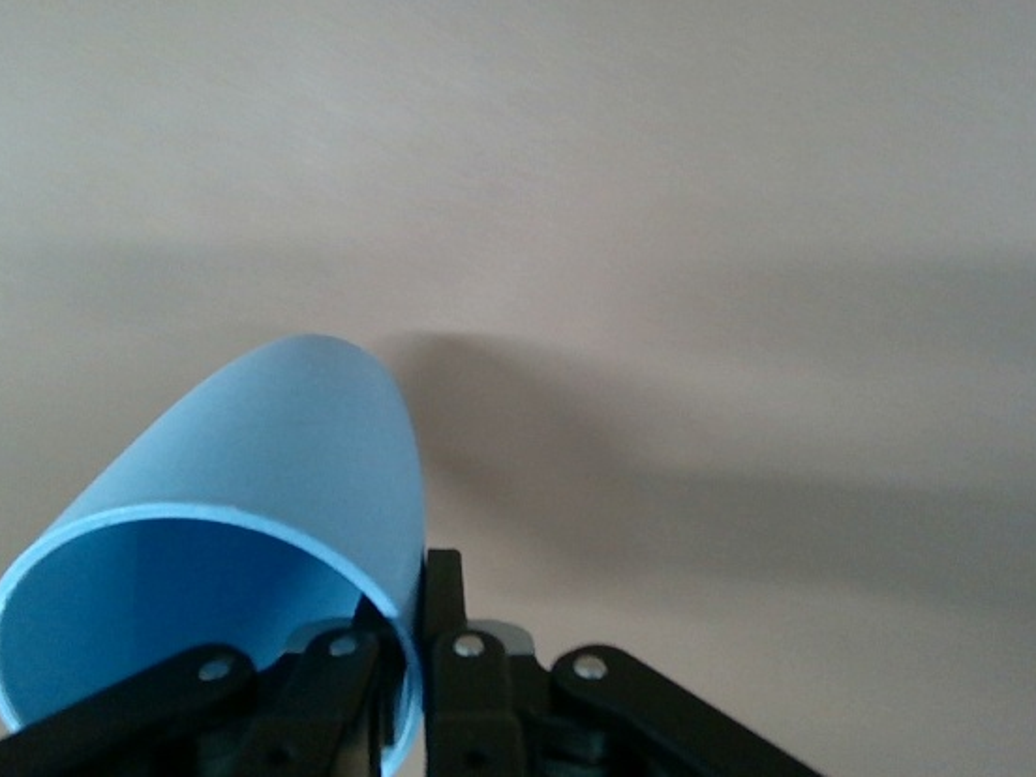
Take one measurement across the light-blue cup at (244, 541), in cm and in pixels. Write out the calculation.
Real span ≈ 6.2 cm
Endpoints: (59, 520), (420, 562)
Apparent span = √((420 - 59)² + (562 - 520)²) = 363 px
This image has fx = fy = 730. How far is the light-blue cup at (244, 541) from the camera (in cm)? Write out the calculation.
Distance from the camera = focal length · real span / apparent span = 730 · 6.2 / 363 = 12.5 cm
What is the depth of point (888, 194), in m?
0.216
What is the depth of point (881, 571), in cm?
23.7
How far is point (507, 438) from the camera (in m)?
0.261
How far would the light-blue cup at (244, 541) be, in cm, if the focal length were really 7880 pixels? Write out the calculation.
Distance from the camera = focal length · real span / apparent span = 7880 · 6.2 / 363 = 134.6 cm
